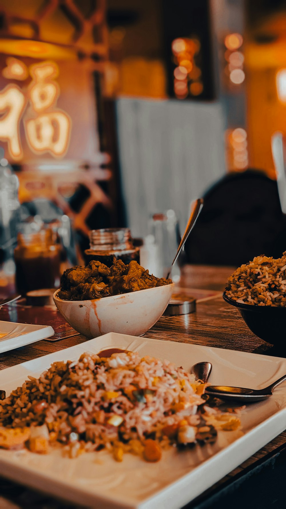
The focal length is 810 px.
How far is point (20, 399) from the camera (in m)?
0.79
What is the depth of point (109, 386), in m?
0.76
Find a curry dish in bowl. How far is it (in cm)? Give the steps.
Location: (112, 299)
Edges: (53, 299), (169, 299)
Apparent size = 169 - 53 = 116 px
Physical size ≈ 14.3 cm
Distance from the camera = focal length × physical size / apparent size = 810 × 14.3 / 116 = 99.9 cm
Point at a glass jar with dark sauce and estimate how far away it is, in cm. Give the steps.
Location: (111, 246)
Edges: (85, 249), (139, 248)
Apparent size = √((139 - 85)² + (249 - 248)²) = 54 px
Physical size ≈ 8.2 cm
Distance from the camera = focal length × physical size / apparent size = 810 × 8.2 / 54 = 123.0 cm
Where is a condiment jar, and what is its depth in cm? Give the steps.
Location: (37, 261)
Edges: (34, 289), (41, 230)
Apparent size = √((41 - 34)² + (289 - 230)²) = 59 px
Physical size ≈ 10.3 cm
Distance from the camera = focal length × physical size / apparent size = 810 × 10.3 / 59 = 141.4 cm
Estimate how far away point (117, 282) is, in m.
1.01
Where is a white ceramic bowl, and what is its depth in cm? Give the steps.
Location: (116, 311)
Edges: (64, 317), (167, 304)
Apparent size = √((167 - 64)² + (317 - 304)²) = 104 px
Physical size ≈ 12.7 cm
Distance from the camera = focal length × physical size / apparent size = 810 × 12.7 / 104 = 98.9 cm
